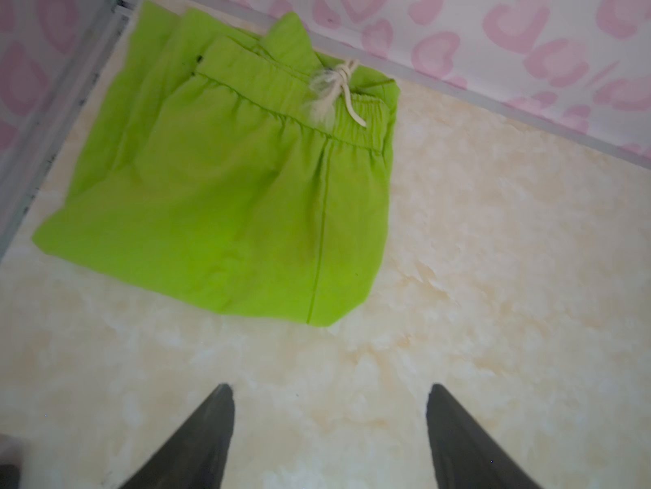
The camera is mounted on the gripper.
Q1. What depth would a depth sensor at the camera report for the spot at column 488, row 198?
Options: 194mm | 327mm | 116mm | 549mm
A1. 327mm

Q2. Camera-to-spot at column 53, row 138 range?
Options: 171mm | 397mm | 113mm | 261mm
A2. 261mm

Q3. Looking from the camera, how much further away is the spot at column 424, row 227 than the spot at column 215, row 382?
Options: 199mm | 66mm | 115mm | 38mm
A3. 66mm

